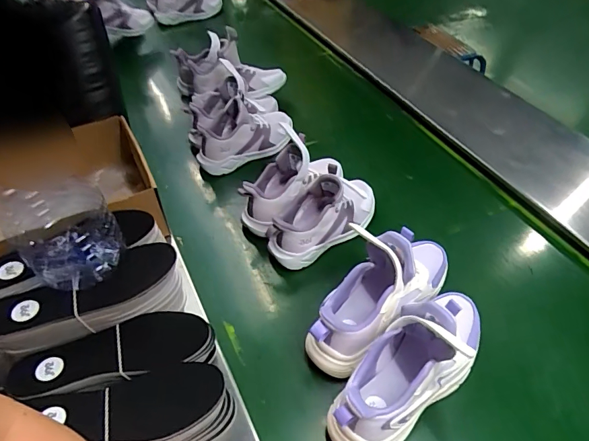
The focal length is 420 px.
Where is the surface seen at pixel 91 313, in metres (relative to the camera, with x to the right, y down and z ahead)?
(-0.228, 0.105, 0.491)

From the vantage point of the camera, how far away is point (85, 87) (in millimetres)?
707

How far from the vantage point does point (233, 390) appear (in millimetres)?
499

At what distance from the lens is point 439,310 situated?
440mm

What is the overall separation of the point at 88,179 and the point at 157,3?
2.318 feet

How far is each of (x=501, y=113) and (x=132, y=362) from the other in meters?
0.785

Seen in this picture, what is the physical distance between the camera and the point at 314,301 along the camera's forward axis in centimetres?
64.5

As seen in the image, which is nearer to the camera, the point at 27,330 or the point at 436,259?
the point at 27,330

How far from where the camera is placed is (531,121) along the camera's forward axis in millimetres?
780

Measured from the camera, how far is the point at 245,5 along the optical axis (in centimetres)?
140.8

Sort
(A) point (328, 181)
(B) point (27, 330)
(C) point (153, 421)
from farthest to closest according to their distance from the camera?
(A) point (328, 181)
(B) point (27, 330)
(C) point (153, 421)

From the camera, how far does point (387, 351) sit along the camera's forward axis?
515 mm

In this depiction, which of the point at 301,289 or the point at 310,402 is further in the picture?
the point at 301,289

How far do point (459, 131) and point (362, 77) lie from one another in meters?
0.292

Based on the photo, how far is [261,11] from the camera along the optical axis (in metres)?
1.306

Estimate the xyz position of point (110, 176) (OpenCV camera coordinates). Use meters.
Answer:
(-0.315, -0.076, 0.744)

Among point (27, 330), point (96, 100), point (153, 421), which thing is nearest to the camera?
point (153, 421)

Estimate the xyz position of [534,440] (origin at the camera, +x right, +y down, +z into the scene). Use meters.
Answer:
(0.271, 0.249, 0.460)

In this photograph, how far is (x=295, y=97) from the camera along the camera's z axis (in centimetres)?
116.8

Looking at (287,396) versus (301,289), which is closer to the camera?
(287,396)

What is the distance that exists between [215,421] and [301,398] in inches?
4.79

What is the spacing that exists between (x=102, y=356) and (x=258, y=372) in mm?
188

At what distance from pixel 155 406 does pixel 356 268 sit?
10.64 inches
